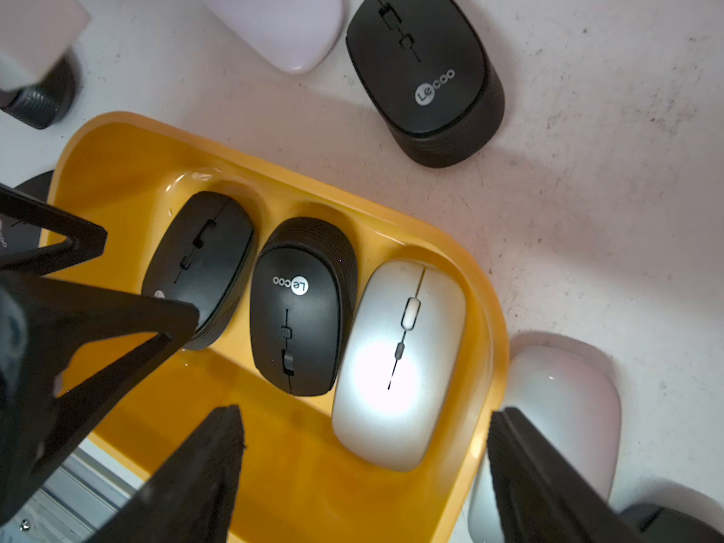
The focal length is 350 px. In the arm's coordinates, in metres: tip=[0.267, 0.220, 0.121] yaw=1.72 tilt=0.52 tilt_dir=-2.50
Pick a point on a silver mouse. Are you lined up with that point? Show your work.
Silver mouse: at (397, 376)
Going straight down, the gripper lands at: (422, 334)
Gap right in the image ≈ -0.013 m
Gap up in the image ≈ -0.021 m
Image right, in the arm's axes = (cos(yaw), sin(yaw)) = (cos(1.72), sin(1.72)) = (-0.149, 0.989)
Image up, in the arm's axes = (-sin(yaw), cos(yaw)) = (-0.989, -0.149)
Move = gap right × image right + gap up × image up = -0.013 × (-0.149, 0.989) + (-0.021) × (-0.989, -0.149) = (0.023, -0.010) m
Goal = tip + move = (0.267, 0.220) + (0.023, -0.010) = (0.290, 0.210) m
Distance to move = √(0.023² + (-0.010)²) = 0.025 m
Lined up (within 0.02 m)? 0.025 ≥ 0.02, so no
